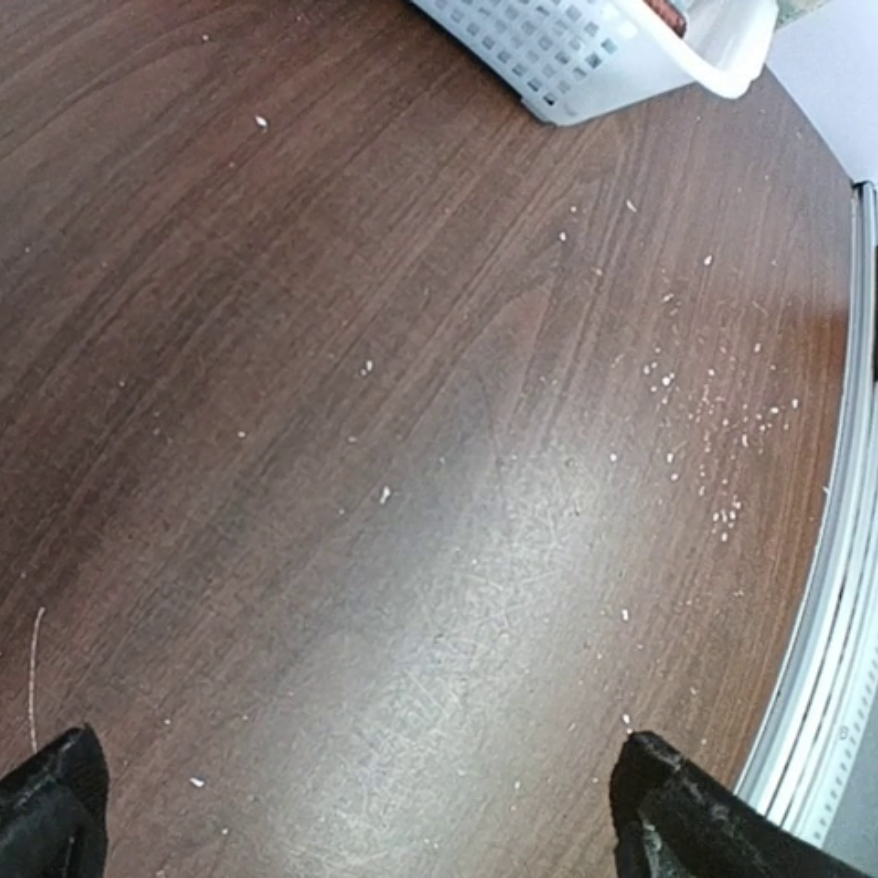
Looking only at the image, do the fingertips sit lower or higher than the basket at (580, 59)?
lower

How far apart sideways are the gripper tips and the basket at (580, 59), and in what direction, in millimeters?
right: 99

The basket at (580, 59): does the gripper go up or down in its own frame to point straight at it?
up

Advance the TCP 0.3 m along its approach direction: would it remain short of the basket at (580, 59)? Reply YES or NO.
NO

